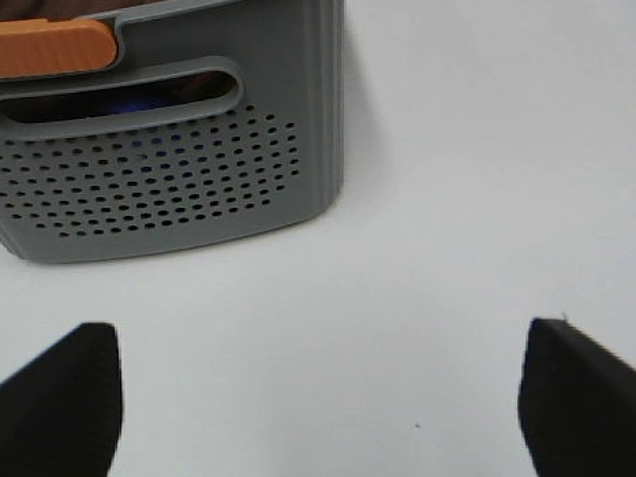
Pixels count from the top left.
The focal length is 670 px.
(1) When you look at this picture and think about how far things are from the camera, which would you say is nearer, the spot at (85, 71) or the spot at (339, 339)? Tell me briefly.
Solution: Pretty sure it's the spot at (85, 71).
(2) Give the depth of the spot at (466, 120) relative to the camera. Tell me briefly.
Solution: Approximately 50.7 centimetres.
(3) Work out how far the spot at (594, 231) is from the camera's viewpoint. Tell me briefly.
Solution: About 43.9 centimetres.
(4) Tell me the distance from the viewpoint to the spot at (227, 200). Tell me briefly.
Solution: About 40.7 centimetres from the camera.
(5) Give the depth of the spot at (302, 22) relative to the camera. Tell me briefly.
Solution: It's about 31.5 centimetres away.
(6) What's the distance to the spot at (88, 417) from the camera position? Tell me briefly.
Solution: Estimated at 10.6 centimetres.
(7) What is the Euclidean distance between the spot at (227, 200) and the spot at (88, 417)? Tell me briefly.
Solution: Straight line: 30.6 centimetres.
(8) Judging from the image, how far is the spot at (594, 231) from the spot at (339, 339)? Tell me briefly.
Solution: About 18.2 centimetres.
